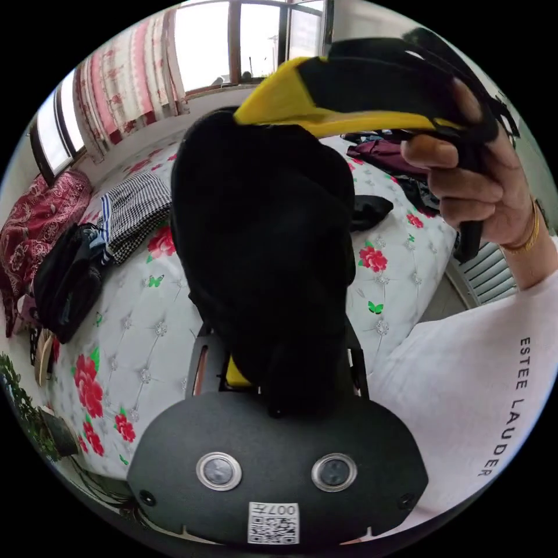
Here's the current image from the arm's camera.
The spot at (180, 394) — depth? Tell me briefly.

The spot at (180, 394) sits about 23.0 centimeters away.

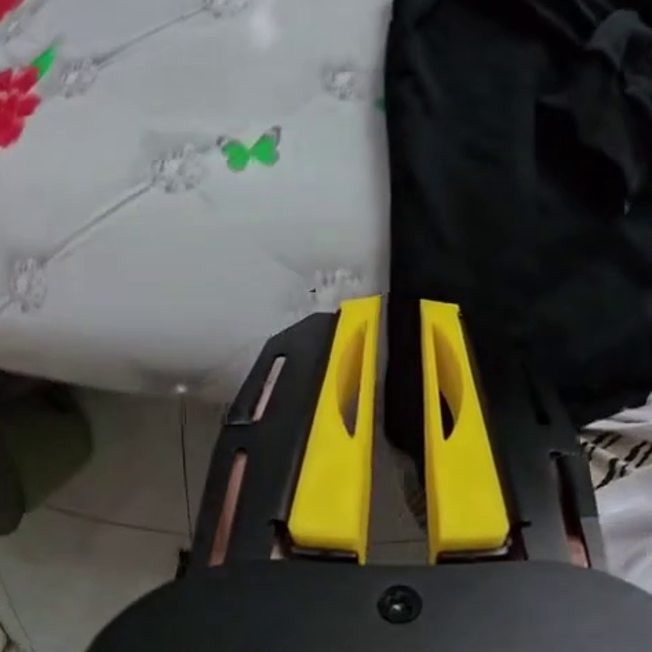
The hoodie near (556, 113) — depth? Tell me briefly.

The hoodie near (556, 113) sits about 20.1 centimeters away.

